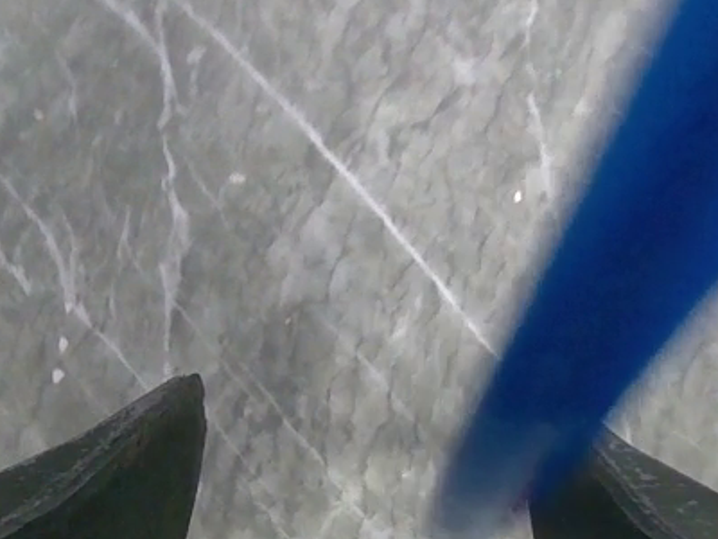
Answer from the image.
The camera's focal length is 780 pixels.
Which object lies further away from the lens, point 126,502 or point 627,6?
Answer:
point 627,6
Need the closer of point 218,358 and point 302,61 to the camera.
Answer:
point 218,358
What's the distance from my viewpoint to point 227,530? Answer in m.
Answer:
0.252 m
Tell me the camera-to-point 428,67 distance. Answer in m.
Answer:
0.318 m
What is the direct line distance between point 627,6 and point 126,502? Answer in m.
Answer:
0.317 m
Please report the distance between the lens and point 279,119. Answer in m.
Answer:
0.303 m
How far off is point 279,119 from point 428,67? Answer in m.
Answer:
0.066 m
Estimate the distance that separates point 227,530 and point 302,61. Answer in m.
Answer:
0.179 m
